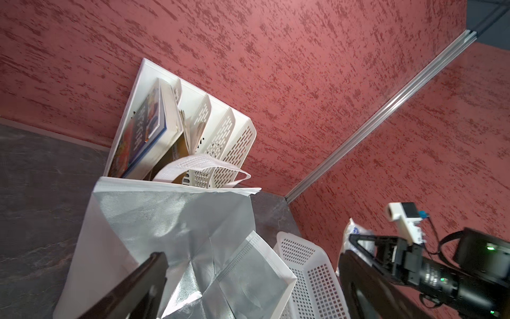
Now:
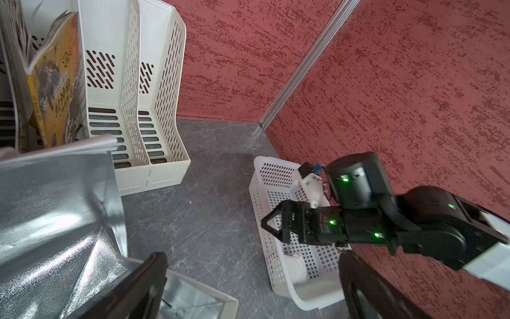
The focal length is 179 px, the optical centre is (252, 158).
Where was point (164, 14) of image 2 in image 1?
[242, 121]
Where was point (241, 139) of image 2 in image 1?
[270, 209]
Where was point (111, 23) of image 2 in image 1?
[211, 122]
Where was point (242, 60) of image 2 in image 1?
[283, 150]
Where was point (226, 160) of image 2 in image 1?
[256, 226]
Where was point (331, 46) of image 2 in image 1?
[353, 151]
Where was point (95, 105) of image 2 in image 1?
hidden
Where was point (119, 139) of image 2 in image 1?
hidden
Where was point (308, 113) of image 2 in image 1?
[330, 199]
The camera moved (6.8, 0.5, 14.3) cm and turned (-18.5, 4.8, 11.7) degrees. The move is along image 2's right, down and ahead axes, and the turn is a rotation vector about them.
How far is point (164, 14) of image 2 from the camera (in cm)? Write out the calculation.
Same point in image 1: (242, 121)
Lens distortion: small, but non-square pixels can throw off triangulation
Depth by eye ≈ 38.3 cm
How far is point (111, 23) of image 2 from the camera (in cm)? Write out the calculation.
Same point in image 1: (211, 122)
Lens distortion: small, but non-square pixels can throw off triangulation
Depth by eye ≈ 35.4 cm
